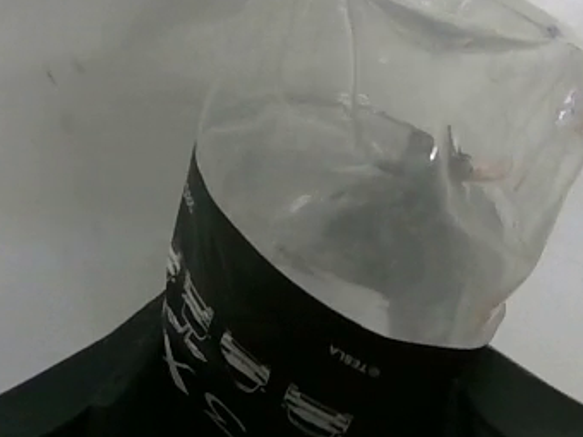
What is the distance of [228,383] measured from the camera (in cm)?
10.4

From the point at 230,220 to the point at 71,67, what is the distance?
90mm

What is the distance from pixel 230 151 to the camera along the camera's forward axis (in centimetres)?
10.4

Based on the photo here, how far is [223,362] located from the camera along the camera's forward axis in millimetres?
103

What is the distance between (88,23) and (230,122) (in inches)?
2.87

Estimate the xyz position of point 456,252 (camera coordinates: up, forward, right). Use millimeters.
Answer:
(-5, 102, 25)

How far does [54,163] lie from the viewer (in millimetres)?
175

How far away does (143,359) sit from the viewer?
0.336 ft

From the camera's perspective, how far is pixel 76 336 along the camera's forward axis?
194 mm

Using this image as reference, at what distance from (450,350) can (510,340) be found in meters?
0.098

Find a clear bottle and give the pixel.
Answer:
(364,266)

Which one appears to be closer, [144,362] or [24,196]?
[144,362]

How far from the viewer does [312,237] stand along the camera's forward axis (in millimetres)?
97

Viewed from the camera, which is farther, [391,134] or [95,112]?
[95,112]

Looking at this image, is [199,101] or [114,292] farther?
[114,292]

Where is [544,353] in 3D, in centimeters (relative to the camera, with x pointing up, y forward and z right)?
(-3.9, 18.7, 7.2)

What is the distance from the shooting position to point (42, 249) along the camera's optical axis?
184 millimetres

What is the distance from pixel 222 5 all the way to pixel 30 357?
115 millimetres
